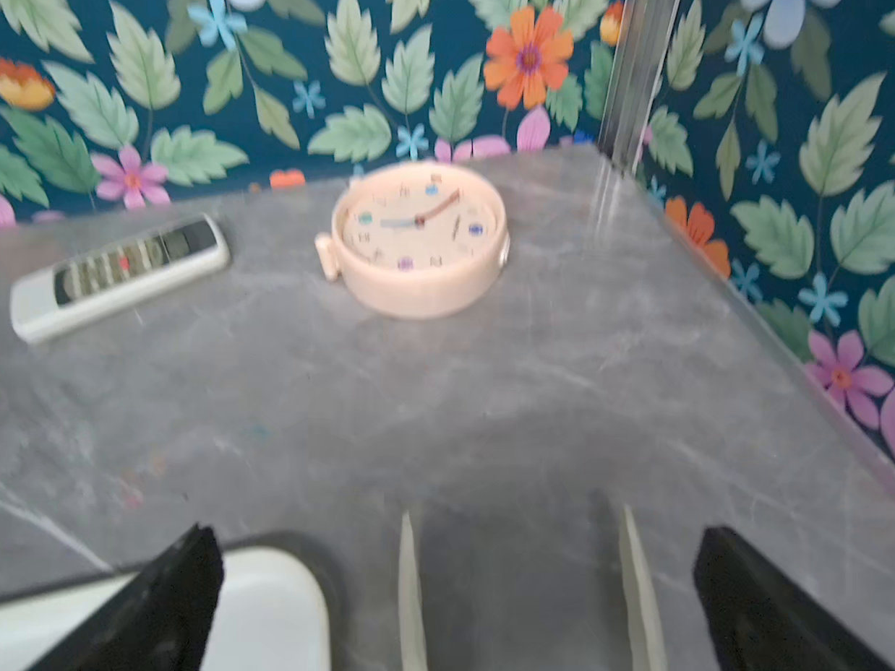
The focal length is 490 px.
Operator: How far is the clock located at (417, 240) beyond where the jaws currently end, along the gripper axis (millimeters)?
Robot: Looks like 249 mm.
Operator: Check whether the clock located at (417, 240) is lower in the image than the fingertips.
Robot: No.
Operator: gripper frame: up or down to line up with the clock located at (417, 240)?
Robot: For pointing at the clock located at (417, 240), the required vertical shift in the gripper's frame is down.
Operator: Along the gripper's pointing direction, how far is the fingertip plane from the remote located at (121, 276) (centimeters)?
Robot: 24.1 cm more.
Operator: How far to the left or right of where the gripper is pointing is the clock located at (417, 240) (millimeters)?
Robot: Probably 23 mm to the left.
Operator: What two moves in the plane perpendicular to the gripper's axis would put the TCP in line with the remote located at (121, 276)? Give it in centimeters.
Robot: Shift 22.9 cm to the left and 6.4 cm down.
